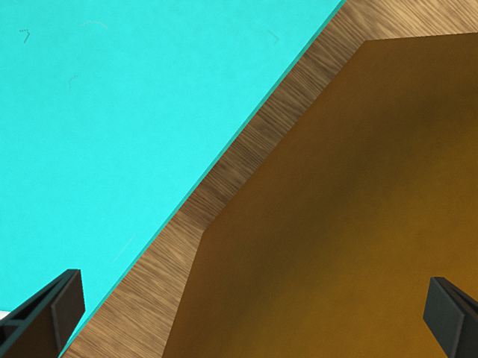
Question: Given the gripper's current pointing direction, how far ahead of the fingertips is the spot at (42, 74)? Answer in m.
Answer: Something like 0.095 m.

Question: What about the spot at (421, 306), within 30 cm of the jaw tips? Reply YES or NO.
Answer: YES

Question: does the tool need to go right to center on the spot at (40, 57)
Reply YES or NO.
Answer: NO

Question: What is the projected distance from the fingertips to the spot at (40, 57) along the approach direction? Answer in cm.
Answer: Roughly 9.5 cm ahead of the tips.

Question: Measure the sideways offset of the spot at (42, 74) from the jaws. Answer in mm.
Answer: Roughly 97 mm to the left for the spot at (42, 74).

